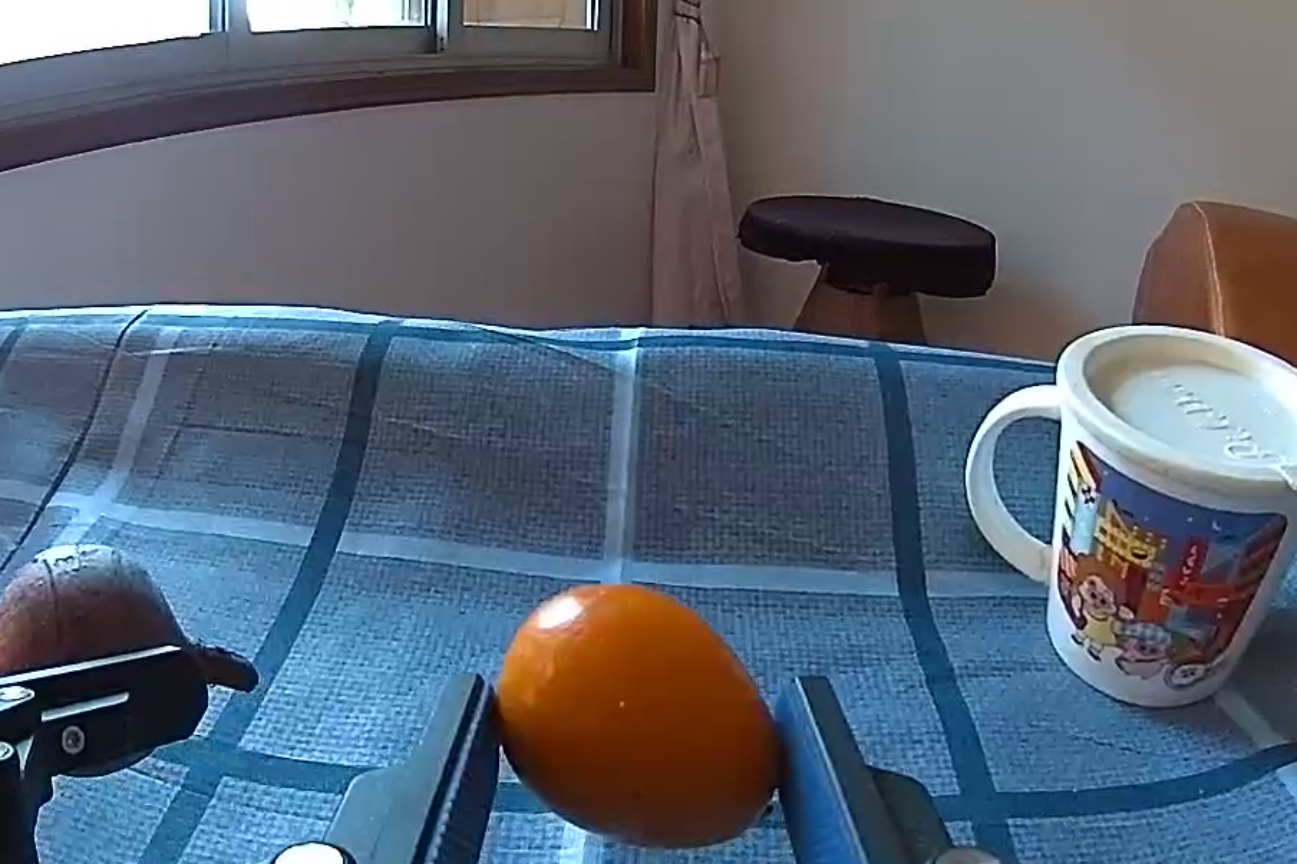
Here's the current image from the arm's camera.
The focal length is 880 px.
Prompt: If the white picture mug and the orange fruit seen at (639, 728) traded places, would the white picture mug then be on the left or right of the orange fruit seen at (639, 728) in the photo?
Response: left

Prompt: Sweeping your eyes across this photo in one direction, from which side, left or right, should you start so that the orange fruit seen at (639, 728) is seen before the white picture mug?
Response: left

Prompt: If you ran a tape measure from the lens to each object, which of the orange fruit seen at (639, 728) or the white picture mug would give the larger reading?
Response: the white picture mug

